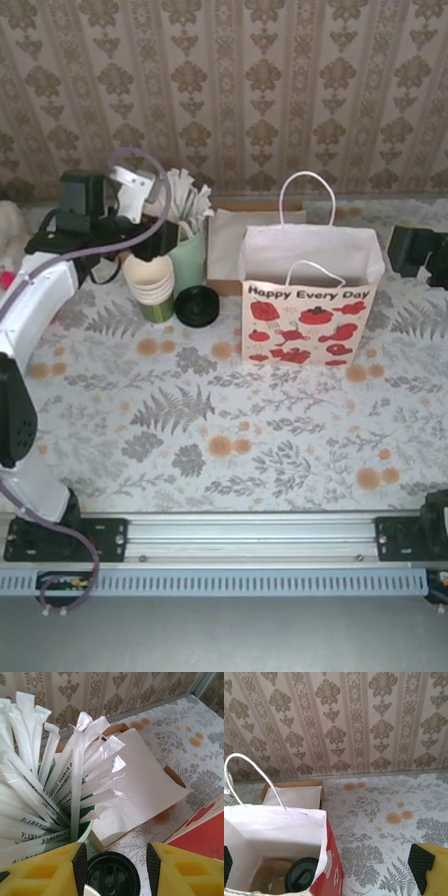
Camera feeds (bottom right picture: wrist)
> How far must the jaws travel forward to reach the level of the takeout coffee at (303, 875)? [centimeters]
approximately 17.1 cm
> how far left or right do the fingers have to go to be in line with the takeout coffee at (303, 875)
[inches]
1.1 in to the left
